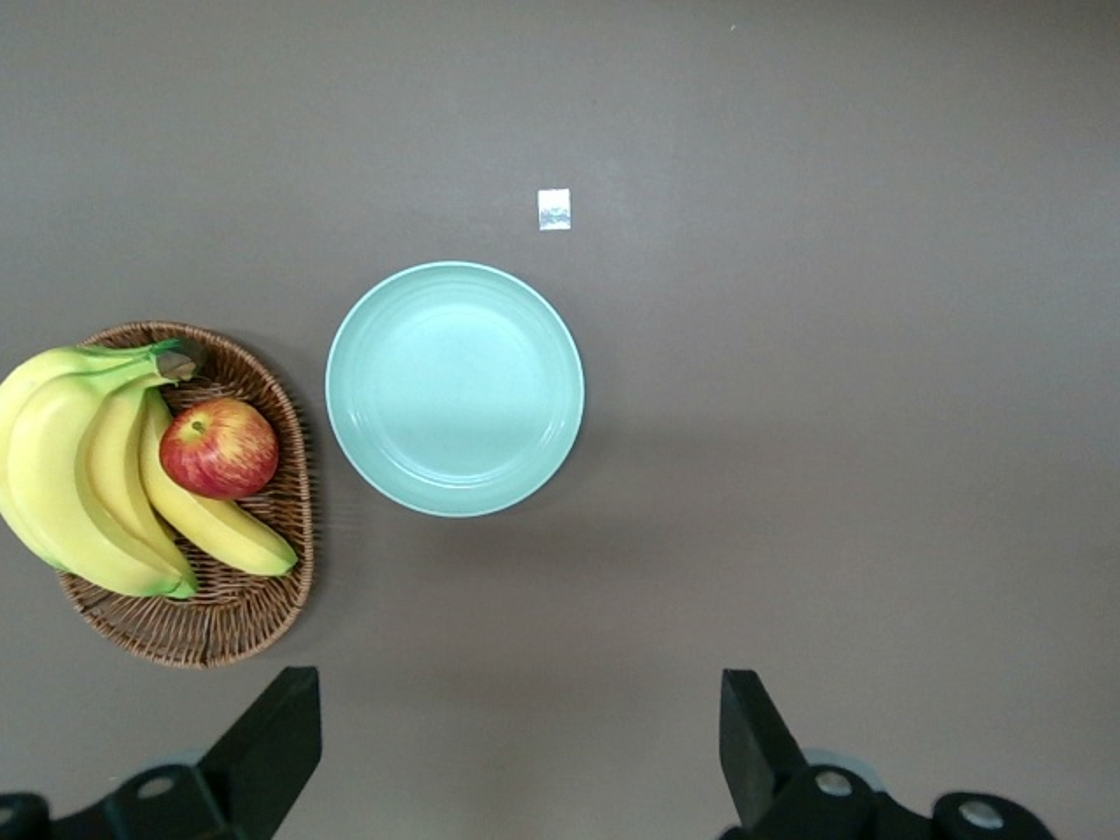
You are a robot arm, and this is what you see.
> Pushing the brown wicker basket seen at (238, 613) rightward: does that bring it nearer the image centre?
yes
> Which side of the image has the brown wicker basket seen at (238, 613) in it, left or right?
left
